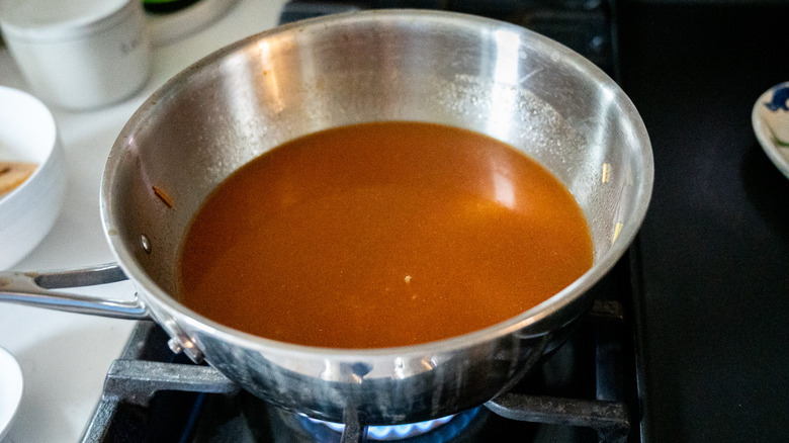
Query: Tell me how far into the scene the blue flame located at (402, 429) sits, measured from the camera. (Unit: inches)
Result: Approximately 18.0 inches.
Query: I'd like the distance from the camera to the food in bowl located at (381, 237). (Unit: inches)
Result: Approximately 20.4 inches.
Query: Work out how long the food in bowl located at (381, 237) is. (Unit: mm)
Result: Approximately 196 millimetres.
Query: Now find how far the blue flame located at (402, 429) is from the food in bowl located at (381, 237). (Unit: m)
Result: Approximately 0.101 metres.
